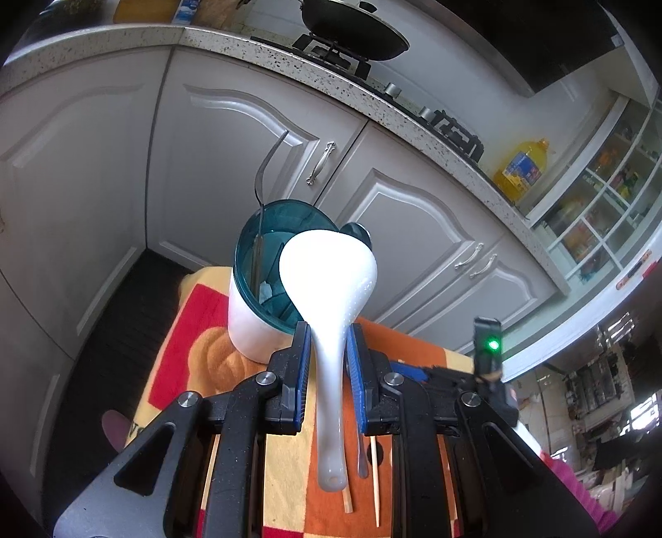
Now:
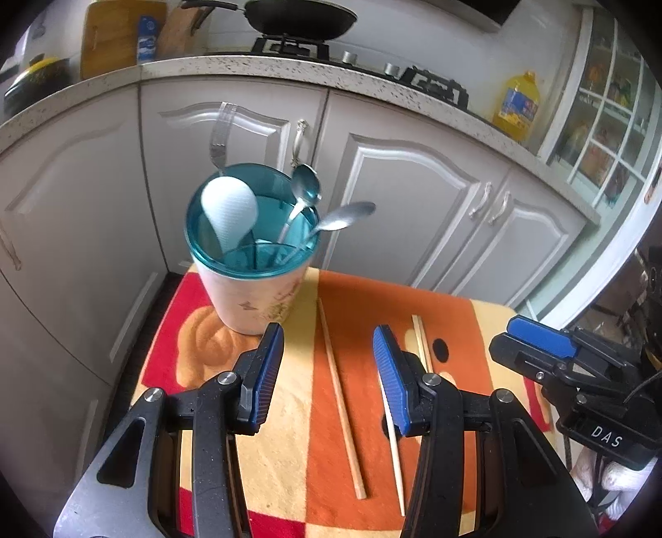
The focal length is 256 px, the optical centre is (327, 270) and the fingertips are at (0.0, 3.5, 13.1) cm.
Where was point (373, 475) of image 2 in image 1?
[358, 493]
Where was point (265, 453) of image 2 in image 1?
[273, 474]
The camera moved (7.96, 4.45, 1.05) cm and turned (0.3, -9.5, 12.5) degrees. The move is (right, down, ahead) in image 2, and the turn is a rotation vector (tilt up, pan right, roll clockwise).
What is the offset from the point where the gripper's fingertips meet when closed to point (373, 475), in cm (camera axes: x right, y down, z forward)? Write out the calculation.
Match in image 1: (358, 493)
Lens distortion: too large to triangulate
Estimated depth ≈ 18.5 cm
Right of the camera ≈ 4.4 cm
Down from the camera ≈ 19.9 cm
From the fingertips = (right, down, depth) − fingertips = (4.4, 19.9, 18.5) − (0.0, 3.5, 13.1) = (4.4, 16.4, 5.4) cm
Would closing now pinch that exact spot? no
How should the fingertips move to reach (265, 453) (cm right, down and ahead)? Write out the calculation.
Match in image 1: (273, 474)
Lens distortion: too large to triangulate
Estimated depth ≈ 18.4 cm
Right of the camera ≈ -5.6 cm
Down from the camera ≈ 16.7 cm
From the fingertips = (right, down, depth) − fingertips = (-5.6, 16.7, 18.4) − (0.0, 3.5, 13.1) = (-5.6, 13.2, 5.3) cm
Would closing now pinch that exact spot? no
